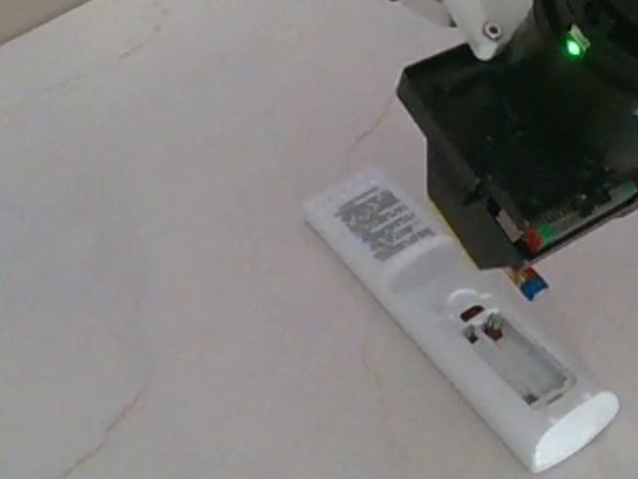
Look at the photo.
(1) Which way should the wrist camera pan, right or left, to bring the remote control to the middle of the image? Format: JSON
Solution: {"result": "right"}
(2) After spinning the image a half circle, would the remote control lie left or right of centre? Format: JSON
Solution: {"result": "left"}
